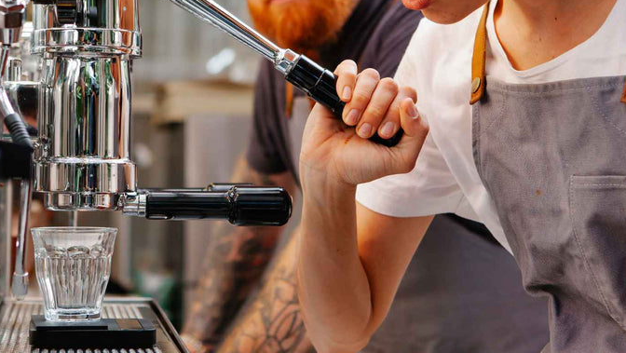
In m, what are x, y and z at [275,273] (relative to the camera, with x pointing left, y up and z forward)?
(0.05, -0.14, 1.31)

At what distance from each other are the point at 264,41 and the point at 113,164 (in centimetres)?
16

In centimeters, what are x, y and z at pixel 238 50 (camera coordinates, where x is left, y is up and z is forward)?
(32, 55, 396)

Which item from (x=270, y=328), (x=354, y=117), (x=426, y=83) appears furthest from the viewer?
(x=270, y=328)

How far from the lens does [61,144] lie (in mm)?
647

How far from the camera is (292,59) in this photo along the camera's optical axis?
744mm

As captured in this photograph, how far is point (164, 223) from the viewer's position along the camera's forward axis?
3.49m

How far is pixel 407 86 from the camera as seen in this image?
3.00ft

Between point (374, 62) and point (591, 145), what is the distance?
568mm

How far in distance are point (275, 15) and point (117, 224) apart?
5.78 ft

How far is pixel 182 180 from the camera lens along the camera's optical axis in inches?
128

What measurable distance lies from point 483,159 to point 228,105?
204 centimetres

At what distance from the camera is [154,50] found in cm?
400

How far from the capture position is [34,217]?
1240 mm

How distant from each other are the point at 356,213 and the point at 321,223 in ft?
0.24

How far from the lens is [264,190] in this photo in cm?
70

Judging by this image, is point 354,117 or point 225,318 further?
point 225,318

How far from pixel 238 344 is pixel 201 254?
1578 mm

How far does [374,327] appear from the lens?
39.1 inches

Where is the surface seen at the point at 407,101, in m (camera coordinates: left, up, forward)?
(-0.08, 0.07, 0.81)

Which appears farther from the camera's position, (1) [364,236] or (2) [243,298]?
(2) [243,298]

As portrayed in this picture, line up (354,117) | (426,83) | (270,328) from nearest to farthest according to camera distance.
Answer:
(354,117) → (426,83) → (270,328)
